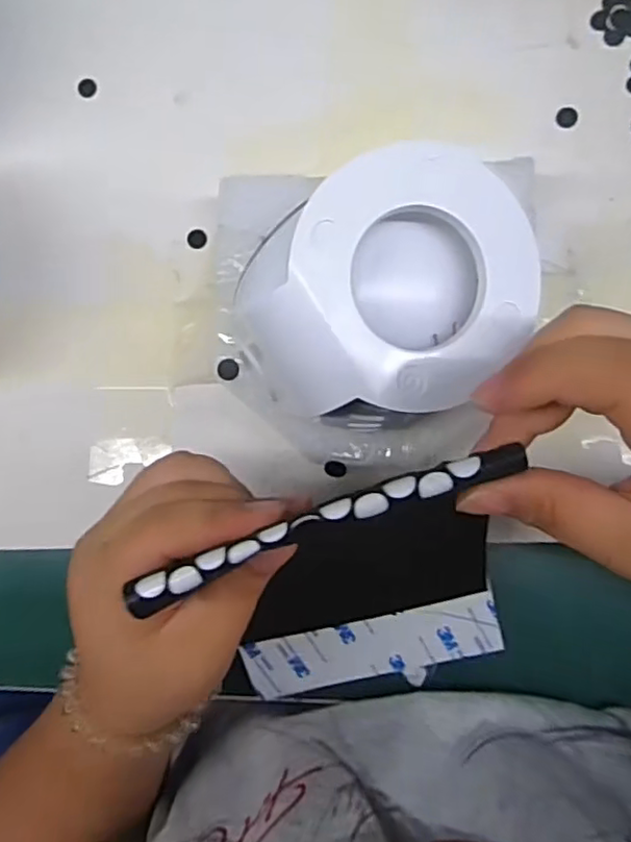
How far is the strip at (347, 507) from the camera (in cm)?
19.0
